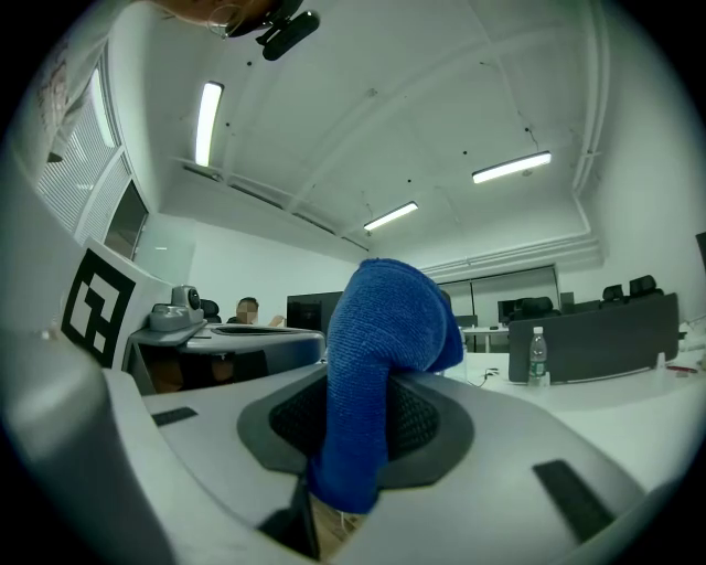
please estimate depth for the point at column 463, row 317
It's roughly 2.85 m from the lens.
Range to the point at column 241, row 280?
Estimated at 2.51 m.
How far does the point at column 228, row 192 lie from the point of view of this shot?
I'd say 2.51 m.
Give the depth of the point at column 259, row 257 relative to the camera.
It's about 2.80 m away.
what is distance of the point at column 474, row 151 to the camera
Looks like 1.81 m.
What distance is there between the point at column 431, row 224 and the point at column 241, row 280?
Somewhere around 4.16 m.
